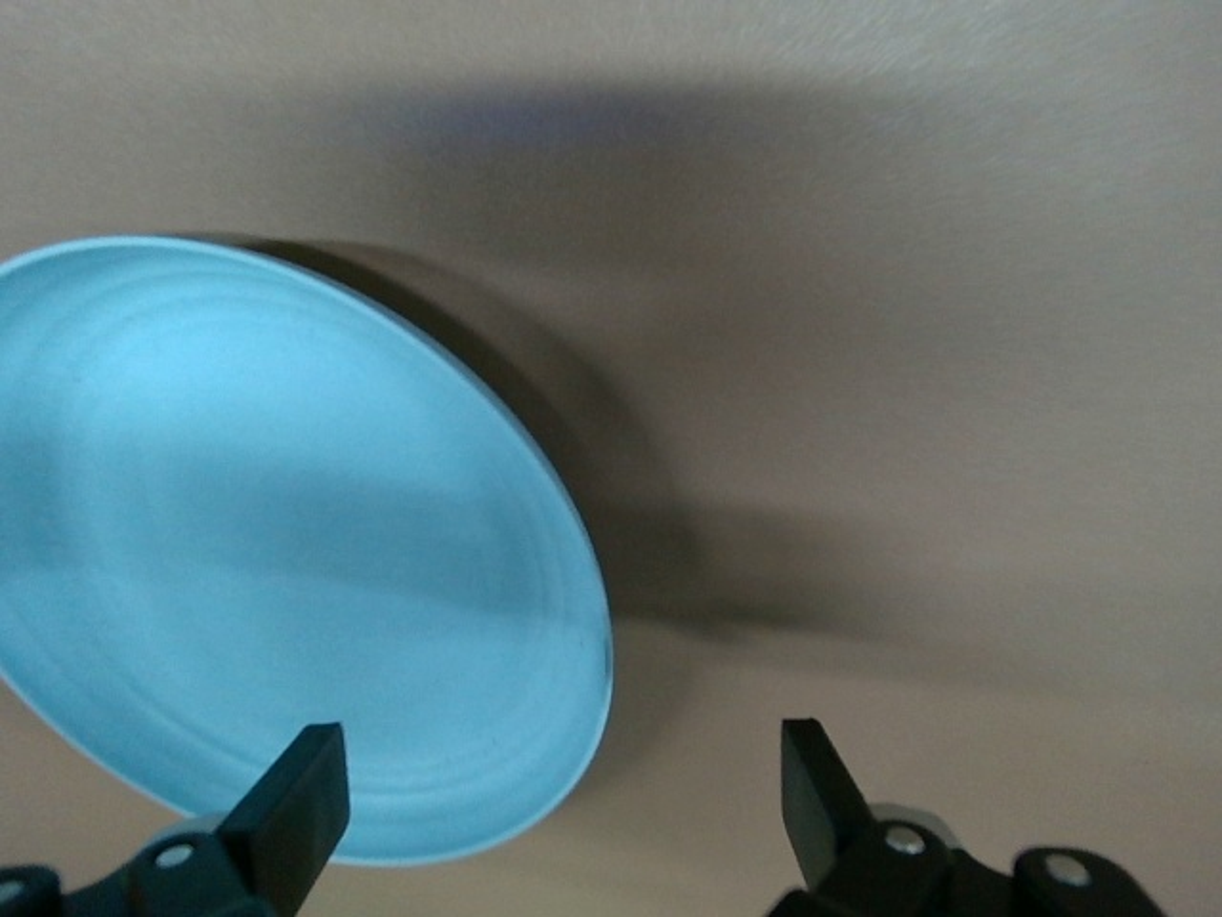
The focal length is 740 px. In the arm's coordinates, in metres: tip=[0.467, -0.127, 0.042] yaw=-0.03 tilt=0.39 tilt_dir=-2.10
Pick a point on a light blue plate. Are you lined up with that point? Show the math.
Light blue plate: at (277, 524)
Going straight down, the gripper lands at: (600, 625)
Error right in the picture ≈ -0.095 m
Error up in the picture ≈ 0.018 m
Picture right, in the arm's axes = (cos(yaw), sin(yaw)) = (cos(-0.03), sin(-0.03)) = (1.000, -0.030)
Picture up, in the arm's axes = (-sin(yaw), cos(yaw)) = (0.030, 1.000)
Move = error right * picture right + error up * picture up = -0.095 * (1.000, -0.030) + 0.018 * (0.030, 1.000) = (-0.094, 0.021) m
Target = tip + move = (0.467, -0.127) + (-0.094, 0.021) = (0.373, -0.106) m
Length of the move = sqrt((-0.094)^2 + 0.021^2) = 0.096 m
Lined up (within 0.02 m)? 0.096 >= 0.02, so no
